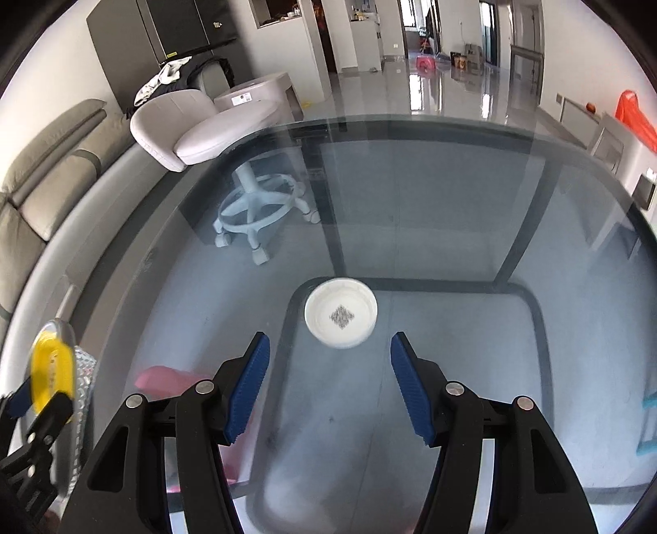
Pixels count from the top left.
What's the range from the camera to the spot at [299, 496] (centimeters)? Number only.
10.2
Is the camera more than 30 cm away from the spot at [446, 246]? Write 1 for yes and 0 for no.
0
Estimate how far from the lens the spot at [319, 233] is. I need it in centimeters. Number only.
21.7
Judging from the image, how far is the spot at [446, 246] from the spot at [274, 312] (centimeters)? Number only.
14.2
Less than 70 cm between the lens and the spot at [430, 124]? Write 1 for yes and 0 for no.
1
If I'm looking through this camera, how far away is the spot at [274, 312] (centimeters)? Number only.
17.7
